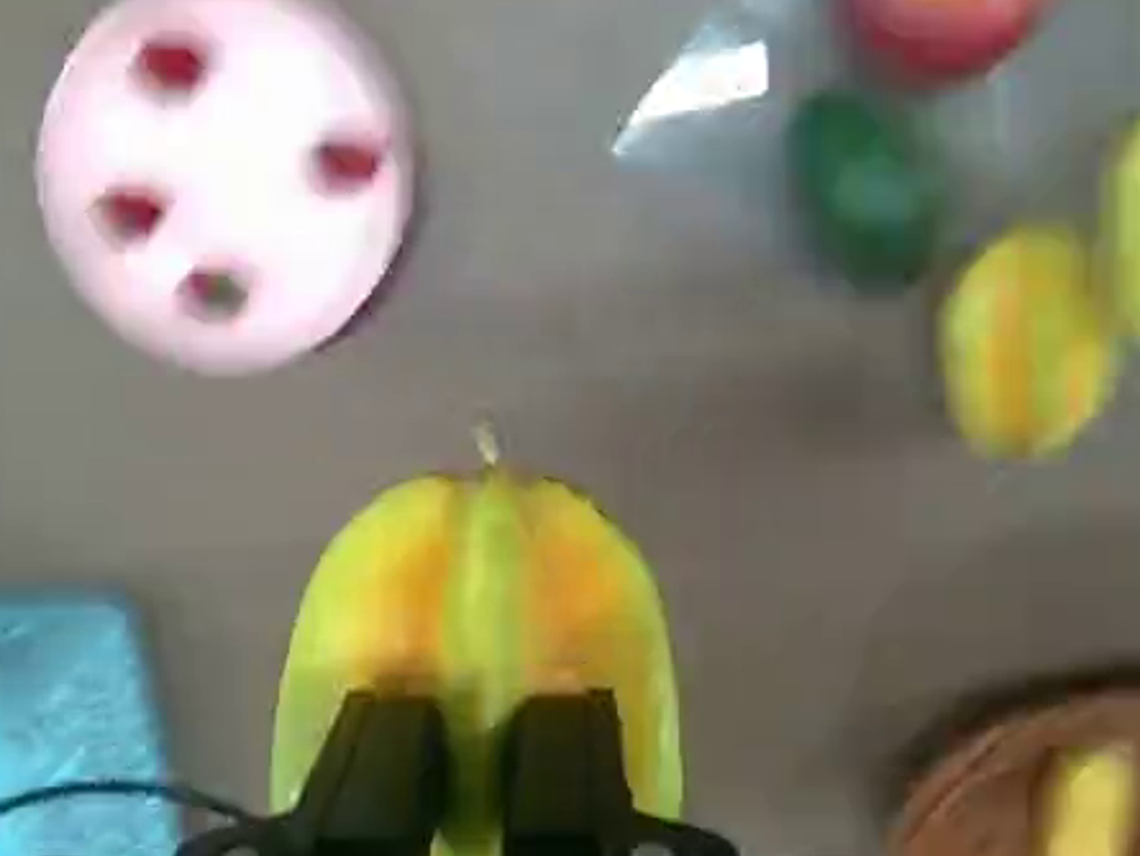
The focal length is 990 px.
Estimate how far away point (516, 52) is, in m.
0.514
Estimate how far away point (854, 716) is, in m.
0.595
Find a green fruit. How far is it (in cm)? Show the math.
Location: (869, 188)
Endpoints: (835, 90), (899, 285)
Size in pixels = √((899 − 835)² + (285 − 90)²) = 205 px
Physical size ≈ 9.3 cm
Distance from the camera = focal length × physical size ÷ size in pixels = 990 × 9.3 ÷ 205 = 44.9 cm
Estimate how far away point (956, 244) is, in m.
0.516
